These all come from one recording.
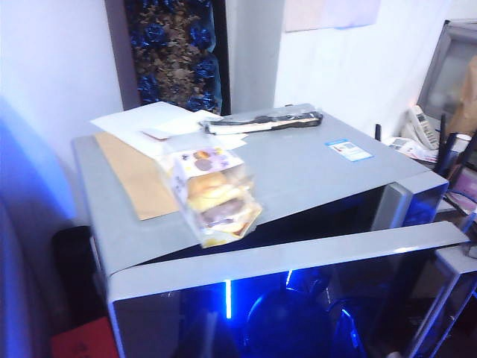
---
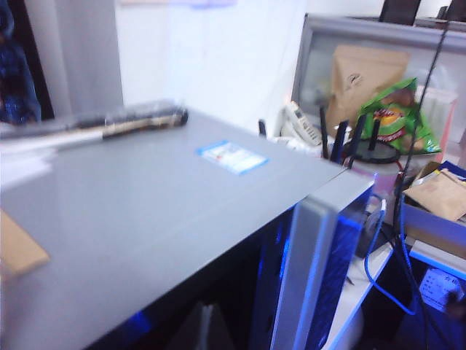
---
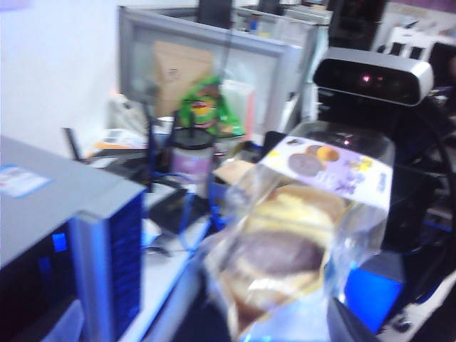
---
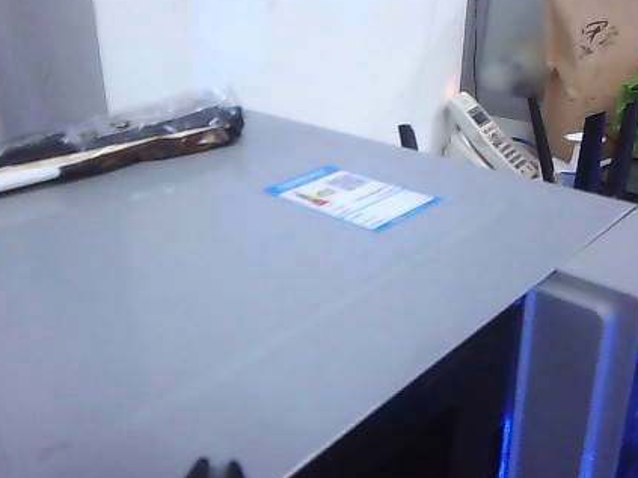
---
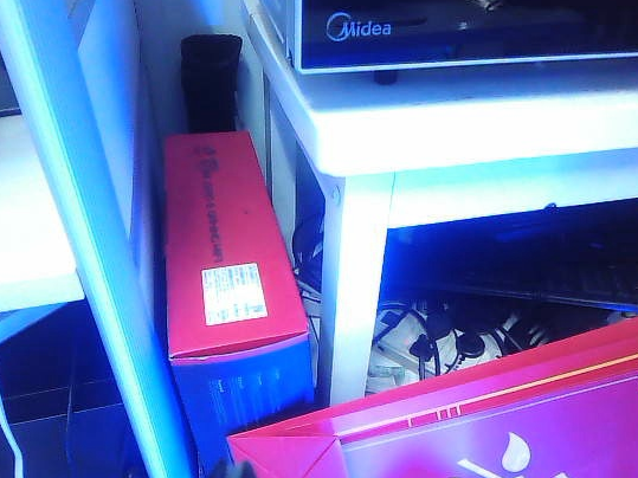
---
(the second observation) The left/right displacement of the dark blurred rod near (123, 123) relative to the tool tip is 11.9 cm to the left.
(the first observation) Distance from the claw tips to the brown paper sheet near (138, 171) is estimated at 36.4 cm.
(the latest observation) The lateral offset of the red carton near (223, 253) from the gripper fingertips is 5.1 cm to the left.
